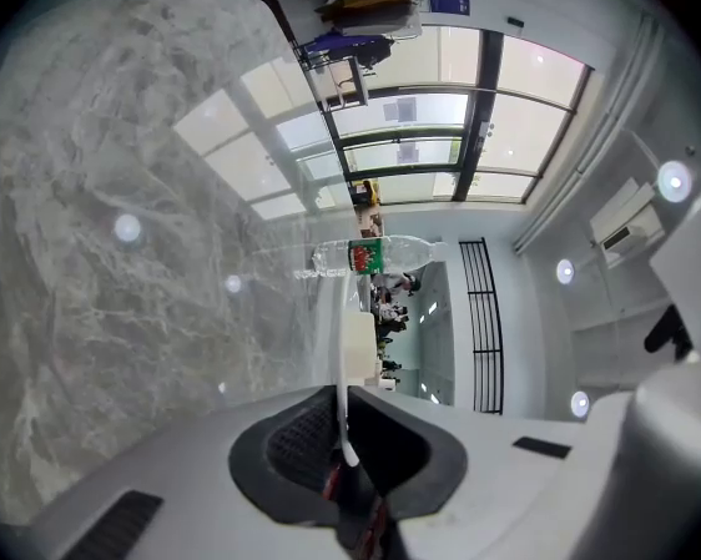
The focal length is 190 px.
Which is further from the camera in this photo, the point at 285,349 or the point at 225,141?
the point at 285,349

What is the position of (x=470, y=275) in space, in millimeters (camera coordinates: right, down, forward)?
(3324, -167, 4759)

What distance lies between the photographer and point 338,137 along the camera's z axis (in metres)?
3.031

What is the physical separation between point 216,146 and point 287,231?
145 millimetres

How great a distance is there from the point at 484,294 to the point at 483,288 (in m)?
0.174

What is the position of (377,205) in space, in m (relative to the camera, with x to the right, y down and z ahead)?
(0.633, -1.755, 4.262)

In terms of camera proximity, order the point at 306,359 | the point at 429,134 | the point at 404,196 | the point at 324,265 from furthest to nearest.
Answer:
1. the point at 404,196
2. the point at 429,134
3. the point at 324,265
4. the point at 306,359

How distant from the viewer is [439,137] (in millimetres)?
2903

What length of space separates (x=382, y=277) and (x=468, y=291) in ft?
10.802

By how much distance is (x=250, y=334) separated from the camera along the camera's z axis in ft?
0.584

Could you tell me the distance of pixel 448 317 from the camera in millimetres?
4695

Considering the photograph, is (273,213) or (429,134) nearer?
(273,213)

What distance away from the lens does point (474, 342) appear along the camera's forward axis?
13.559 feet

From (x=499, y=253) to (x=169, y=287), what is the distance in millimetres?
6506

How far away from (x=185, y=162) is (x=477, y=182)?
5203mm

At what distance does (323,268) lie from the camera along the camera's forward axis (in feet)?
1.118

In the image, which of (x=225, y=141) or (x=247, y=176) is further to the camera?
(x=247, y=176)

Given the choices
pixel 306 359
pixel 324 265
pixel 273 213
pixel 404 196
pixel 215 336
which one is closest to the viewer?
pixel 215 336

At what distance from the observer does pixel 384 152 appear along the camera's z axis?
10.918ft

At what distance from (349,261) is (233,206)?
199mm

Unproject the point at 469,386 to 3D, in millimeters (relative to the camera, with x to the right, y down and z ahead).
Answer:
(2932, 2535, 3784)

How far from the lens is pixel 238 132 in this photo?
0.157 metres

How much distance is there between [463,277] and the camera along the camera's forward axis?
15.581 ft
